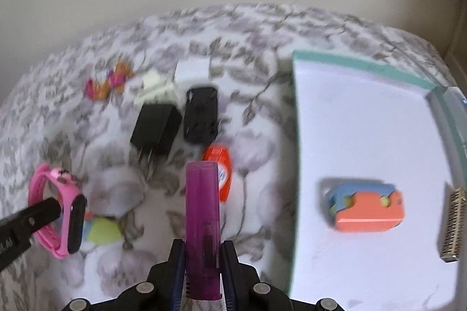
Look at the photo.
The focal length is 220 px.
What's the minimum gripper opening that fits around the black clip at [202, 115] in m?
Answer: About 0.034m.
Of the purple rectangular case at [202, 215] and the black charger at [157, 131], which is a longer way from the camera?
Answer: The black charger lies farther out.
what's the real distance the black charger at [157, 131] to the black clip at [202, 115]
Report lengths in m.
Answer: Approximately 0.047m.
